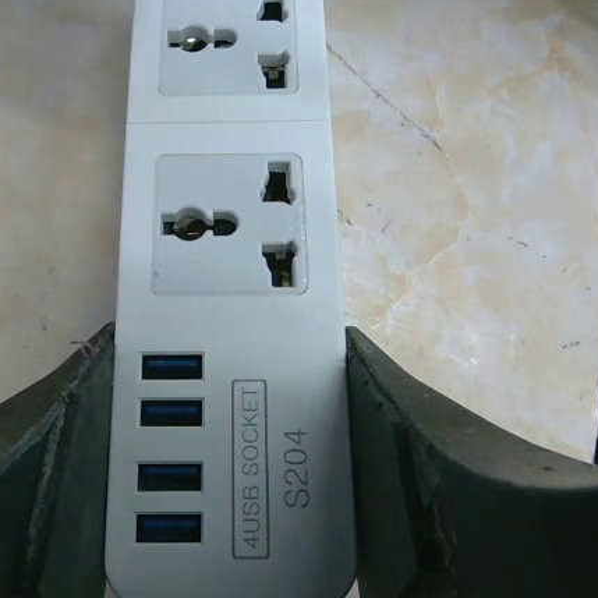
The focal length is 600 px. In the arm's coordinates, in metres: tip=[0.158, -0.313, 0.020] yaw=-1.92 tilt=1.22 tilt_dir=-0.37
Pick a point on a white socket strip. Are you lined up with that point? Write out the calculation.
White socket strip: at (229, 466)
Where the gripper would land if lowered straight down: (232, 341)
Error right in the image ≈ -0.002 m
Error up in the image ≈ -0.029 m
Image right, in the arm's axes = (cos(yaw), sin(yaw)) = (cos(-1.92), sin(-1.92)) = (-0.342, -0.940)
Image up, in the arm's axes = (-sin(yaw), cos(yaw)) = (0.940, -0.342)
Move = error right × image right + error up × image up = -0.002 × (-0.342, -0.940) + (-0.029) × (0.940, -0.342) = (-0.027, 0.012) m
New position = tip + move = (0.158, -0.313) + (-0.027, 0.012) = (0.131, -0.301) m
Distance to move = √((-0.027)² + 0.012²) = 0.030 m
Lined up (within 0.02 m)? 0.030 ≥ 0.02, so no
